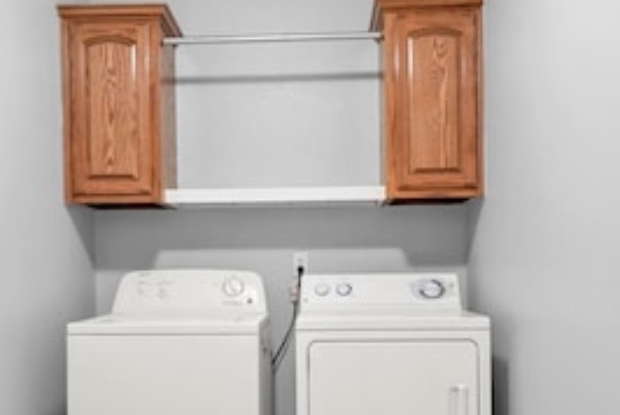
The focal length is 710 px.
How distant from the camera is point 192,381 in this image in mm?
2282

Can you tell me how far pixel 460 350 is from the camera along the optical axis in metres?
2.31

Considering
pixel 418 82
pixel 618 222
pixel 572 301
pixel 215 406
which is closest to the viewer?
pixel 618 222

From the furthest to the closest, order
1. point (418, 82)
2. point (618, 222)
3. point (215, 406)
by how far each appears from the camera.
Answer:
point (418, 82) → point (215, 406) → point (618, 222)

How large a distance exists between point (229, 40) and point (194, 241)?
2.82 feet

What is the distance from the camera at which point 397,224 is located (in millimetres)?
3124

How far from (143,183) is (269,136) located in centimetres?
67

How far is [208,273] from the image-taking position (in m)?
2.91

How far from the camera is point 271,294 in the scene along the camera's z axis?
10.1 feet

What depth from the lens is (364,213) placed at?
123 inches

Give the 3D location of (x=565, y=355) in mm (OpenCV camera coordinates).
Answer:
(655, 384, 1825)

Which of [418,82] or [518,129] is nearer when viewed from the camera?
[518,129]

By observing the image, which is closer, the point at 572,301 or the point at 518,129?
the point at 572,301

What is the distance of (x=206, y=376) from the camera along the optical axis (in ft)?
7.49

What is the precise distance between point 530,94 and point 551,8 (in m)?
0.27

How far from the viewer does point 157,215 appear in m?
3.13

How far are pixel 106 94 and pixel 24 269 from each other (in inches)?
30.6

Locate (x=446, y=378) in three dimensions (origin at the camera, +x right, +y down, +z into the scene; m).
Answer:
(0.44, 0.56, 2.29)

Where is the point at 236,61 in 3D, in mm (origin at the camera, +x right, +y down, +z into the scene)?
(-323, -629, 3182)

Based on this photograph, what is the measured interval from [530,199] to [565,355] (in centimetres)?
52

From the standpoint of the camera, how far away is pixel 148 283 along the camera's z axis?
9.58 feet

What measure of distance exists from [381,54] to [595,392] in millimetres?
1866
